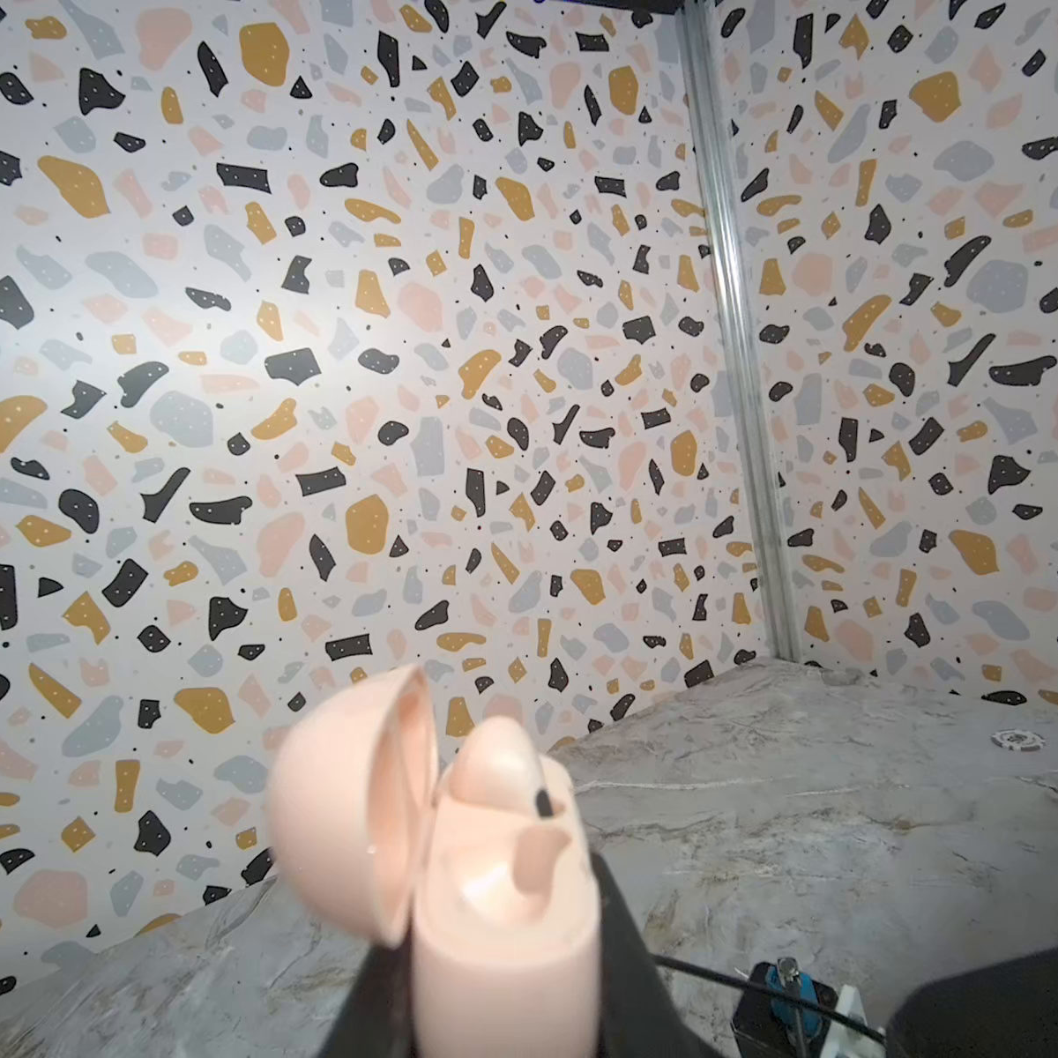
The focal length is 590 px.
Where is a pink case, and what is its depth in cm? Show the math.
Location: (405, 850)
Edges: (376, 942), (572, 787)
Size in the image = sqrt((572 - 376)^2 + (942 - 787)^2) = 250 px
Real size: about 3.1 cm
Depth = focal length * real size / size in the image = 590 * 3.1 / 250 = 7.3 cm
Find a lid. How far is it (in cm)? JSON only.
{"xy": [352, 780], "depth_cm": 6.8}
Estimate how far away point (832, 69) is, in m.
0.765
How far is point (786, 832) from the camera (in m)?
0.536
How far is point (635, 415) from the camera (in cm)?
87.4
